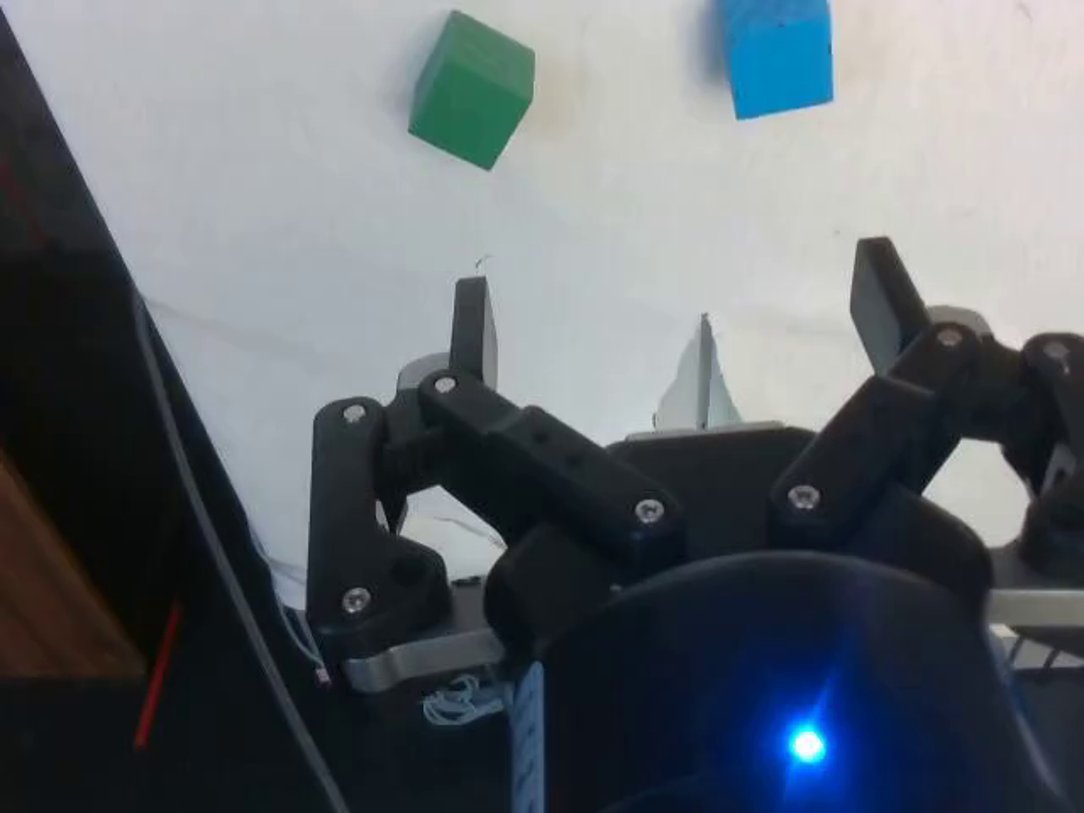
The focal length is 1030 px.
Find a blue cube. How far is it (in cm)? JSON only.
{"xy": [778, 55], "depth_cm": 50.8}
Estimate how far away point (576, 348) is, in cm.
72.7
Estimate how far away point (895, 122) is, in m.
0.591
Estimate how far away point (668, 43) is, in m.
0.558
